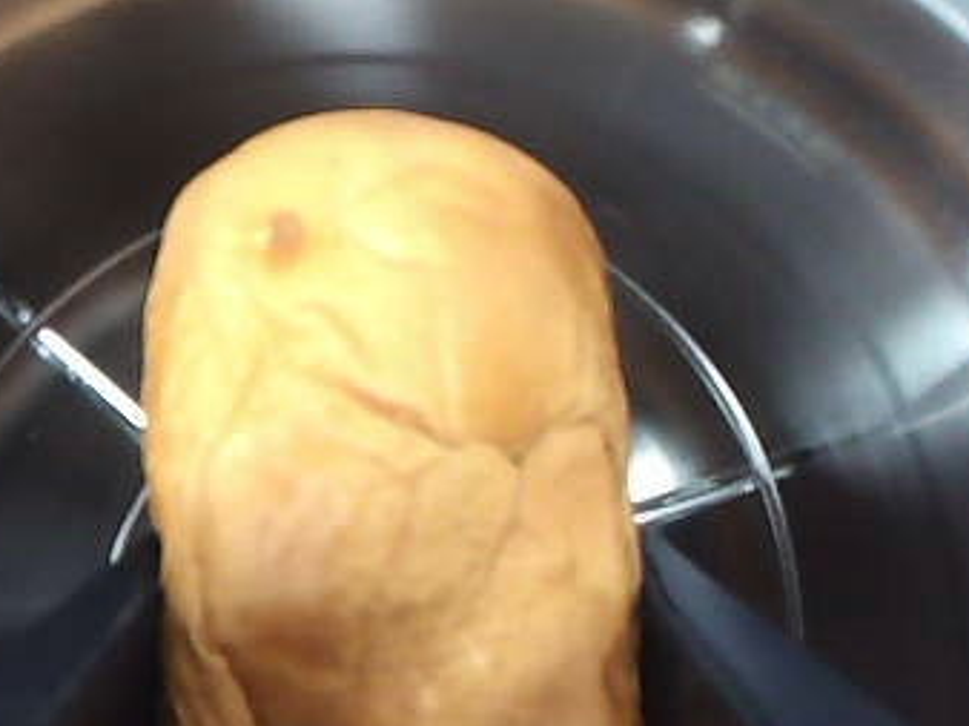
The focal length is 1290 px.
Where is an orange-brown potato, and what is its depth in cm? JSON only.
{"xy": [399, 506], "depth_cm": 11.0}
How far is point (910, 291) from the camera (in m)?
0.13
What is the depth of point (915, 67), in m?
0.12
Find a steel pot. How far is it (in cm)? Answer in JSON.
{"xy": [947, 446], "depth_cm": 13.0}
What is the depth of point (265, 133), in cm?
12.7
